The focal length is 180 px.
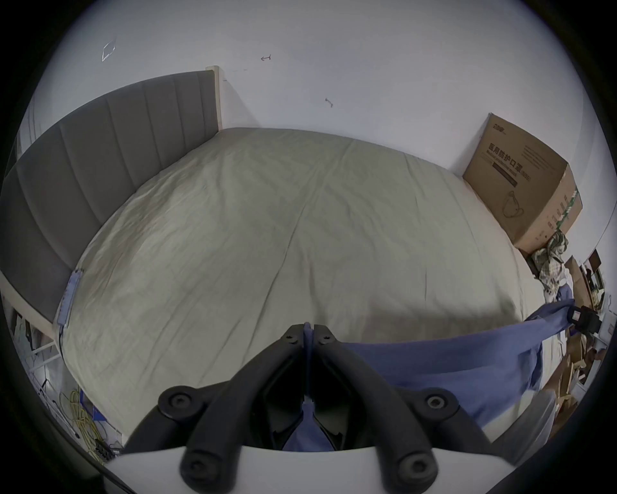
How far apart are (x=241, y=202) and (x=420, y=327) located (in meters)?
0.42

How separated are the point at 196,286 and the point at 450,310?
43.4 centimetres

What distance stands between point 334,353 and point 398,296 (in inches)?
9.37

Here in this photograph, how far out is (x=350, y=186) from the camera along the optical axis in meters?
0.47

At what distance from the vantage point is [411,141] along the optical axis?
78.9 centimetres

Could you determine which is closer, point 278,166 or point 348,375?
point 348,375

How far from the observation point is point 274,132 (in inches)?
29.61

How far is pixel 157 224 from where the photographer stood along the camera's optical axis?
1.010 feet

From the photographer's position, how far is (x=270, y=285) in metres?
0.26

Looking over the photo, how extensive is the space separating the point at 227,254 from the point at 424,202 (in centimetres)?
55.2

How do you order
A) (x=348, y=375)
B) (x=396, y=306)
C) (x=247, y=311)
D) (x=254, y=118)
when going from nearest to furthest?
(x=348, y=375) < (x=247, y=311) < (x=396, y=306) < (x=254, y=118)

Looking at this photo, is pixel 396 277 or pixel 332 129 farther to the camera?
pixel 332 129

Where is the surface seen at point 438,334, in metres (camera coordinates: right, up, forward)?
(0.213, -0.143, 0.227)

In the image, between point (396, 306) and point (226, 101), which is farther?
point (226, 101)

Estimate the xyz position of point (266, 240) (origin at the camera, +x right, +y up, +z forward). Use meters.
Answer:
(-0.075, 0.012, 0.313)

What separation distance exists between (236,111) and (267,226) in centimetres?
88.0

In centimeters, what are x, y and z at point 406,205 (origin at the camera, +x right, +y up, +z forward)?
(27.0, 11.7, 44.9)

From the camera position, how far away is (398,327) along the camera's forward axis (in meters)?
0.23

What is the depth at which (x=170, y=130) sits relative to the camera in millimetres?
453

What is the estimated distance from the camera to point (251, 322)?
0.722ft

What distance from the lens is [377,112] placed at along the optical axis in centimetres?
70.9

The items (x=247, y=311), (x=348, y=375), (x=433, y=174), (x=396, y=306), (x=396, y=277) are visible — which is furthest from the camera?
(x=433, y=174)

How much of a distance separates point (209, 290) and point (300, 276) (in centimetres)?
14.1
